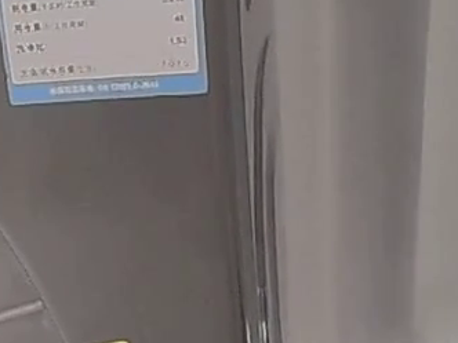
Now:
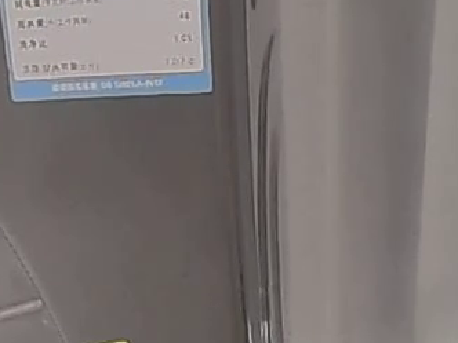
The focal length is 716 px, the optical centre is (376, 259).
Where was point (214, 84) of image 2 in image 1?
[209, 86]
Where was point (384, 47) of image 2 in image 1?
[379, 47]
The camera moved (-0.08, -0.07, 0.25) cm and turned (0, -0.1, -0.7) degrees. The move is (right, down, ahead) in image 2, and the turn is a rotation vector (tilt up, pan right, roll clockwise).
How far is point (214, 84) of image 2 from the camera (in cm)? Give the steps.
In image 1: (209, 86)
Lens distortion: too large to triangulate
Depth ≈ 22.1 cm
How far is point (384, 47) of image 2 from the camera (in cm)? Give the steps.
In image 1: (379, 47)
Lens distortion: too large to triangulate
Depth ≈ 77.8 cm
